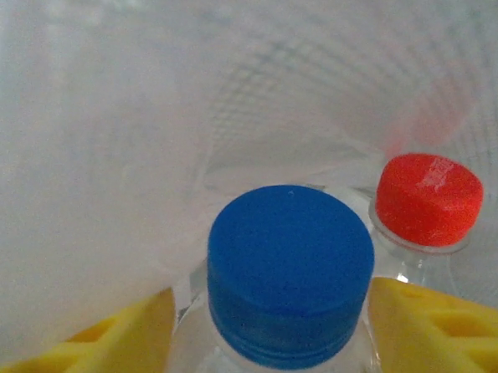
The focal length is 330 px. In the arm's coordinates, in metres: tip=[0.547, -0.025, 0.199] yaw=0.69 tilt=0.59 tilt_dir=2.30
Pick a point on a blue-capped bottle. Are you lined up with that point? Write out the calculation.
Blue-capped bottle: at (289, 268)
Where the gripper would land: (272, 296)
Gap right in the picture ~ 0.005 m
Gap up in the picture ~ 0.010 m
Picture right, in the arm's axes = (cos(yaw), sin(yaw)) = (cos(0.69), sin(0.69)) = (0.771, 0.637)
Picture up, in the arm's axes = (-sin(yaw), cos(yaw)) = (-0.637, 0.771)
Move = gap right * picture right + gap up * picture up = 0.005 * (0.771, 0.637) + 0.010 * (-0.637, 0.771) = (-0.003, 0.011) m
New position = tip + move = (0.547, -0.025) + (-0.003, 0.011) = (0.544, -0.014) m
Length of the move = sqrt((-0.003)**2 + 0.011**2) = 0.011 m
Lined up (within 0.02 m)? 0.011 < 0.02, so yes
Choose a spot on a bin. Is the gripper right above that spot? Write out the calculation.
Bin: at (125, 138)
Where the gripper would land: (272, 296)
Gap right in the picture ~ -0.131 m
Gap up in the picture ~ 0.094 m
Picture right, in the arm's axes = (cos(yaw), sin(yaw)) = (cos(0.69), sin(0.69)) = (0.771, 0.637)
Picture up, in the arm's axes = (-sin(yaw), cos(yaw)) = (-0.637, 0.771)
Move = gap right * picture right + gap up * picture up = -0.131 * (0.771, 0.637) + 0.094 * (-0.637, 0.771) = (-0.161, -0.011) m
New position = tip + move = (0.547, -0.025) + (-0.161, -0.011) = (0.386, -0.036) m
Length of the move = sqrt((-0.161)**2 + (-0.011)**2) = 0.161 m
Lined up (within 0.02 m)? 0.161 >= 0.02, so no
